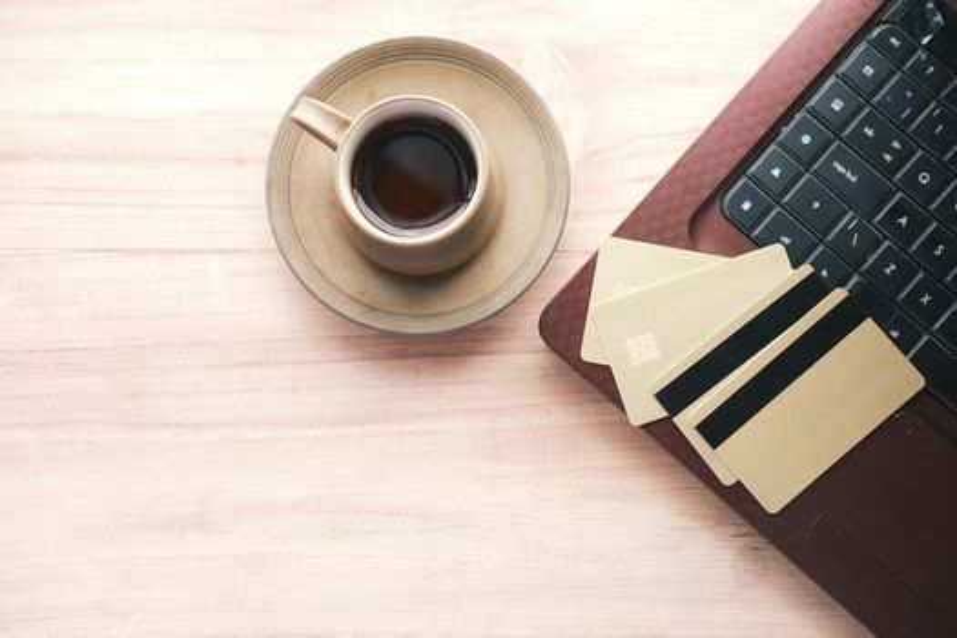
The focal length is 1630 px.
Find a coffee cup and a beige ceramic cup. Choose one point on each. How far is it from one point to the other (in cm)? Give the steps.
Coffee cup: pixel (409, 181), depth ~ 69.8 cm
Beige ceramic cup: pixel (423, 239), depth ~ 65.7 cm
Gap across the image ~ 2.8 cm
Depth gap = 69.8 - 65.7 = 4.1 cm
Distance = sqrt(gap across the image**2 + depth gap**2) = sqrt(2.8**2 + 4.1**2) = 5.0 cm
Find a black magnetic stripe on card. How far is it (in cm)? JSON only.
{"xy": [781, 372], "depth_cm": 69.3}
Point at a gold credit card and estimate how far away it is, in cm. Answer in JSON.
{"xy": [801, 400], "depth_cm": 69.2}
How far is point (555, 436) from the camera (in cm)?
71.4
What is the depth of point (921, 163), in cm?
68.0
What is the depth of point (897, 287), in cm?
68.0
